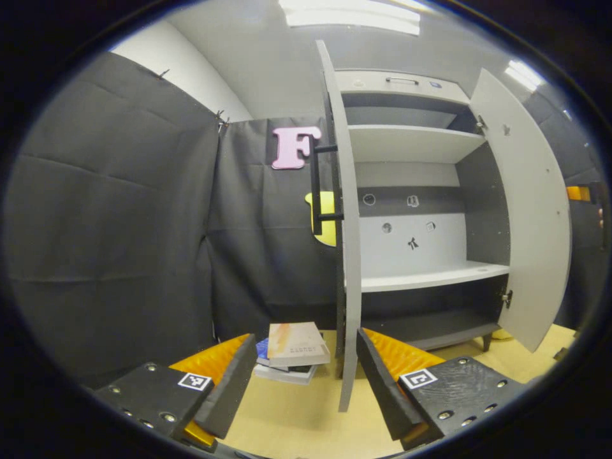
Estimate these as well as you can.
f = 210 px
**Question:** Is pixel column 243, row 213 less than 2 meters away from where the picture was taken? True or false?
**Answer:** True.

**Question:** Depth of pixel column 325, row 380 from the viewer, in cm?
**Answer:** ~43.0 centimeters.

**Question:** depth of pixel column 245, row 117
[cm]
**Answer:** ~229.6 centimeters.

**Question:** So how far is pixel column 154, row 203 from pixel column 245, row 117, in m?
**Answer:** ~2.311 meters.

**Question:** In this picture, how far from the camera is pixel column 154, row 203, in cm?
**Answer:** ~65.2 centimeters.

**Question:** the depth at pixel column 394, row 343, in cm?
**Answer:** ~11.0 centimeters.

